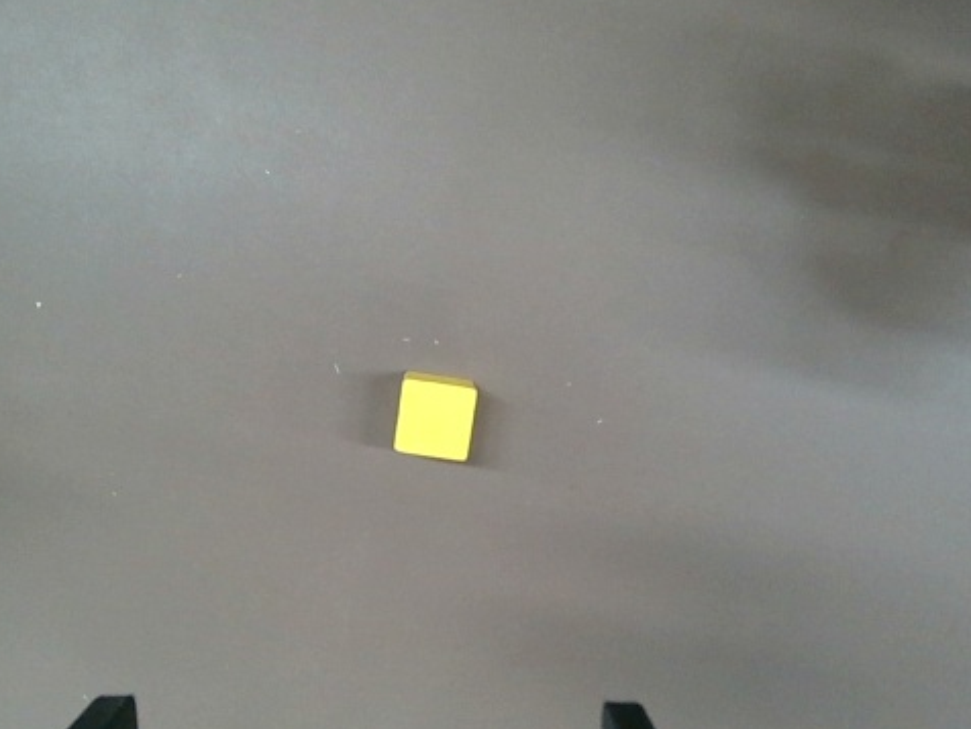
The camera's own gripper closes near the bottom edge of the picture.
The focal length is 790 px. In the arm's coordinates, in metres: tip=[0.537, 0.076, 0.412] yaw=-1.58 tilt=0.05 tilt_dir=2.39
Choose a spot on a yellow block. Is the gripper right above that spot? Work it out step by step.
Yellow block: pixel (435, 415)
Where the gripper would land: (426, 439)
Error right in the picture ≈ 0.006 m
Error up in the picture ≈ 0.016 m
Picture right, in the arm's axes = (cos(yaw), sin(yaw)) = (cos(-1.58), sin(-1.58)) = (-0.009, -1.000)
Picture up, in the arm's axes = (-sin(yaw), cos(yaw)) = (1.000, -0.009)
Move = error right × picture right + error up × picture up = 0.006 × (-0.009, -1.000) + 0.016 × (1.000, -0.009) = (0.016, -0.006) m
Target = tip + move = (0.537, 0.076) + (0.016, -0.006) = (0.553, 0.070) m
Length of the move = √(0.016² + (-0.006)²) = 0.017 m
Lined up (within 0.02 m)? 0.017 < 0.02, so yes
